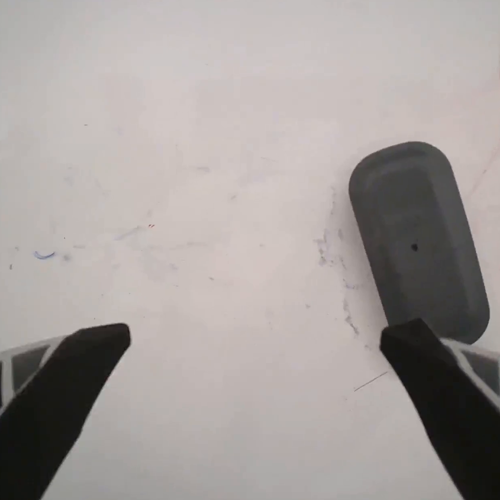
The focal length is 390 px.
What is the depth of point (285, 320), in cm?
26.5
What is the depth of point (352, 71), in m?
0.234
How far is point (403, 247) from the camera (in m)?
0.218
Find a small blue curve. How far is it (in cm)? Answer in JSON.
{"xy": [45, 256], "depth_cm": 30.3}
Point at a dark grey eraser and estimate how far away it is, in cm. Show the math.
Location: (418, 235)
Opposite edges: (369, 263), (470, 233)
Size in pixels = √((470 − 369)² + (263 − 233)²) = 105 px
Physical size ≈ 5.9 cm
Distance = focal length × physical size ÷ size in pixels = 390 × 5.9 ÷ 105 = 21.9 cm
